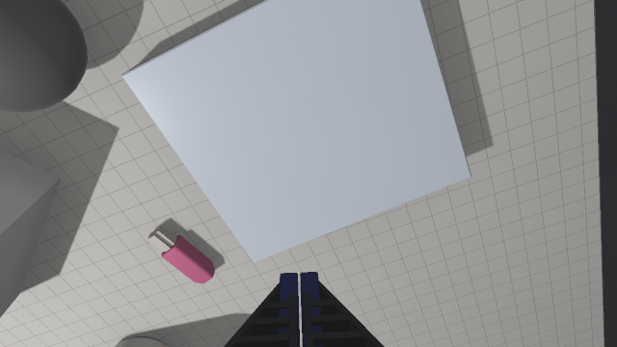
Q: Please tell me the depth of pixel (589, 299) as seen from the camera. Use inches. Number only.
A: 13.0
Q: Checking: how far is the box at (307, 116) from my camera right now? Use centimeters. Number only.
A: 21.2
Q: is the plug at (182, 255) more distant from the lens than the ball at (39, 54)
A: Yep.
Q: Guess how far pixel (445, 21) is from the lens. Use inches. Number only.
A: 8.5
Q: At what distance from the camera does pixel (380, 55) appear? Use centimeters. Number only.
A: 19.7
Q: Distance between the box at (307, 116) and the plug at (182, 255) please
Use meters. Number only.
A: 0.137
